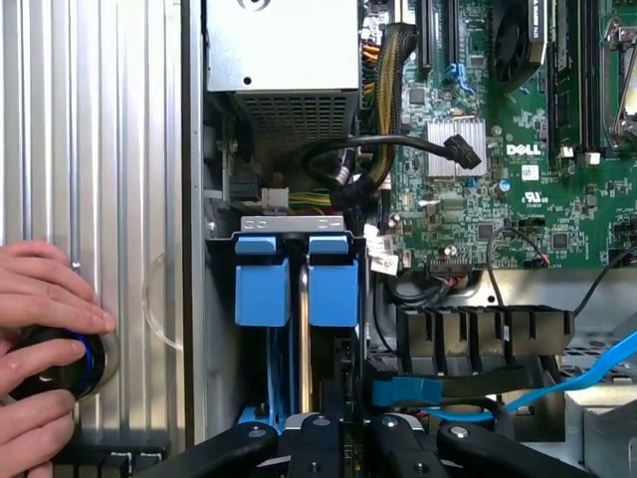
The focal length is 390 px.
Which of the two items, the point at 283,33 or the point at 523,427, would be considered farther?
the point at 523,427

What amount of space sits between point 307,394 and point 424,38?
276 millimetres

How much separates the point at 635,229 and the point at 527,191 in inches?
3.49

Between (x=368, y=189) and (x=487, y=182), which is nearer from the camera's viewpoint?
(x=368, y=189)

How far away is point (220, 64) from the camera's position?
16.2 cm

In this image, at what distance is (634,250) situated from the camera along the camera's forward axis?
302 millimetres

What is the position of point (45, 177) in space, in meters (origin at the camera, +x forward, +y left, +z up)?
(0.338, 0.238, 0.057)

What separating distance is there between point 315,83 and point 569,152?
0.227 metres

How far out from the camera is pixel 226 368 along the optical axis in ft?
0.692

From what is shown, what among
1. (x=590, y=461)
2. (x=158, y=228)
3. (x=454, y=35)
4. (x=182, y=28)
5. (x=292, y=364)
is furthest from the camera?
(x=158, y=228)

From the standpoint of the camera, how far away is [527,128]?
1.012 feet

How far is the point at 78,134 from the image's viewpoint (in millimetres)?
338

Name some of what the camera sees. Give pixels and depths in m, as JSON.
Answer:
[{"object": "disk", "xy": [333, 291], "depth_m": 0.170}, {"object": "ribbed metal panel", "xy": [101, 149], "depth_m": 0.338}, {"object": "black-and-blue knob", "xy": [60, 363], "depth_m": 0.275}]

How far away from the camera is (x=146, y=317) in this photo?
1.096 ft

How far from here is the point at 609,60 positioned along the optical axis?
0.306 m

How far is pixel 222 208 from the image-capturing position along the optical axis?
18.7cm

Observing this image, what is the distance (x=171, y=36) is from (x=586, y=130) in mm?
351

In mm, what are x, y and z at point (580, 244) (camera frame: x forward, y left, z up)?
(307, -209, -1)
